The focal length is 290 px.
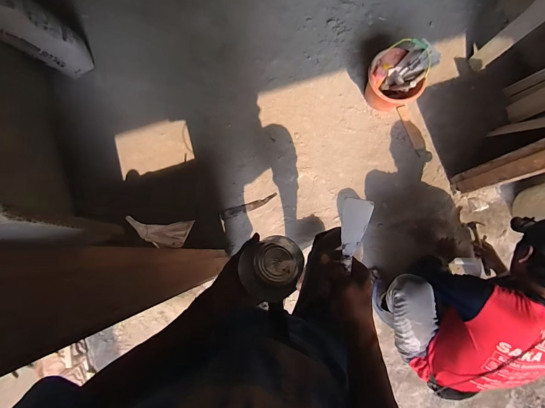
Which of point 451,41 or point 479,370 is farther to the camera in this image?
point 451,41

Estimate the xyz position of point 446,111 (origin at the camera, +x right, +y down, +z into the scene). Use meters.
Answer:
(0.947, -0.508, 1.596)

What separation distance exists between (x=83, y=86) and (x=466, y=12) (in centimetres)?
218.7

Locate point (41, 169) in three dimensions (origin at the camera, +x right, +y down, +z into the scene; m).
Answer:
(-0.992, -0.148, 1.257)

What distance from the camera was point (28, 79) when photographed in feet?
4.727

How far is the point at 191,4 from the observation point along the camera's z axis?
1.678 meters

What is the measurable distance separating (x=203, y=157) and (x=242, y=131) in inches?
9.88

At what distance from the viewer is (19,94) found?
54.42 inches

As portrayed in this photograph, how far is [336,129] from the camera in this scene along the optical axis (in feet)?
5.167

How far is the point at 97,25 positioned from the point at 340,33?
1352 millimetres

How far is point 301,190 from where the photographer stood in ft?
4.988

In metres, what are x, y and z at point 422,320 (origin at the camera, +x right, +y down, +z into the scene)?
(0.538, 0.418, 1.048)

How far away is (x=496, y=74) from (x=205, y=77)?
5.203 feet

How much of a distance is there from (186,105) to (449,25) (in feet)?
5.210

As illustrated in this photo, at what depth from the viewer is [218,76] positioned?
172.5 cm

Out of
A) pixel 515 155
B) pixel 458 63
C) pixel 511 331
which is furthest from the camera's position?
pixel 458 63

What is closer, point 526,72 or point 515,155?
point 515,155

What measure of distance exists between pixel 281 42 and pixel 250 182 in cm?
83.4

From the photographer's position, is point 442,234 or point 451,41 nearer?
point 442,234

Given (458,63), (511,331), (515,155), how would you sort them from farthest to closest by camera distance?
(458,63)
(515,155)
(511,331)

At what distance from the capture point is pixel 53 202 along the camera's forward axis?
1276mm

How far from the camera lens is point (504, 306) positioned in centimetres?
87.4

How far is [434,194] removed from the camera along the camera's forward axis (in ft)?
5.040
